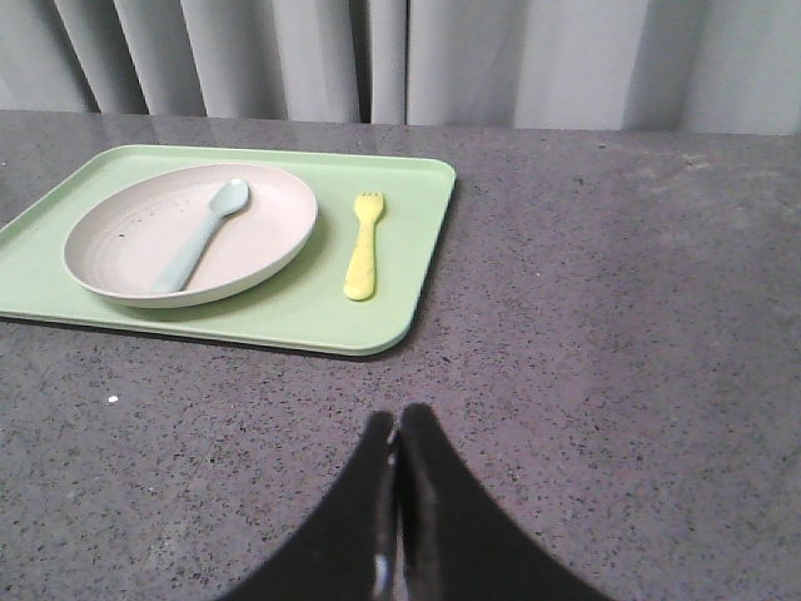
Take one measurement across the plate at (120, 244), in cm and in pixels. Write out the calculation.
True size ≈ 19.2 cm
Edges: (64, 261), (316, 211)
Apparent size = √((316 − 64)² + (261 − 211)²) = 257 px
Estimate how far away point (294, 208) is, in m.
0.532
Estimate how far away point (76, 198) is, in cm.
59.6
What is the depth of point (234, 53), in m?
0.709
